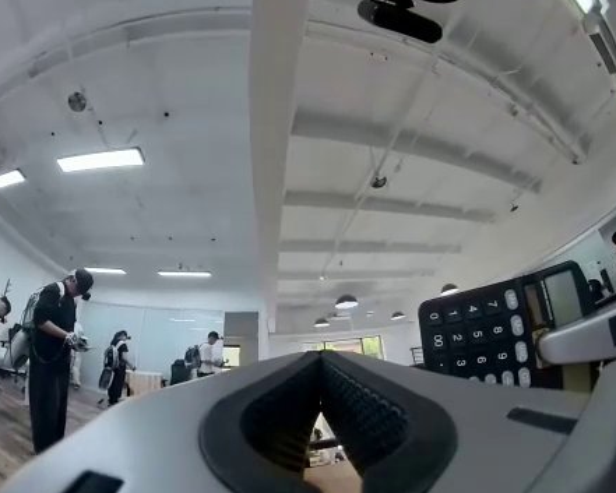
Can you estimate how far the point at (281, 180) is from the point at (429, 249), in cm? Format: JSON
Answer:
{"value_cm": 580.9}
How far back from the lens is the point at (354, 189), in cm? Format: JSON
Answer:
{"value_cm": 385.0}
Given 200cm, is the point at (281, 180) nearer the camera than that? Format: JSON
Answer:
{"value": true}
